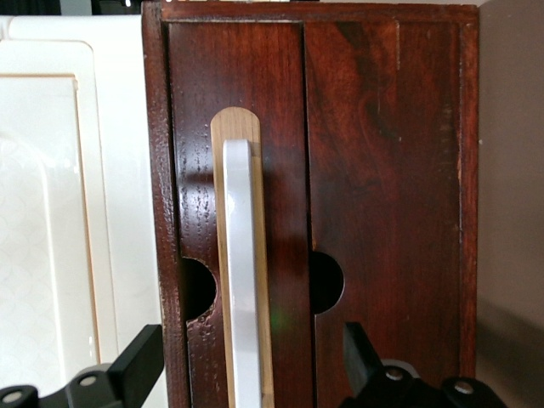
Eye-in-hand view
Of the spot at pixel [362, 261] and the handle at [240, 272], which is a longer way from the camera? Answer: The spot at pixel [362, 261].
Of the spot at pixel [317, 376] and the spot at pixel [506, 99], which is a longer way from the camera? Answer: The spot at pixel [317, 376].
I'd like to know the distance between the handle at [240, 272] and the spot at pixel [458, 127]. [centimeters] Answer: 16.0 cm.
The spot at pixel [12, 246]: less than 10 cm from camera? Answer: No.
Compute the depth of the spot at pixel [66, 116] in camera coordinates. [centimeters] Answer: 19.1 cm.
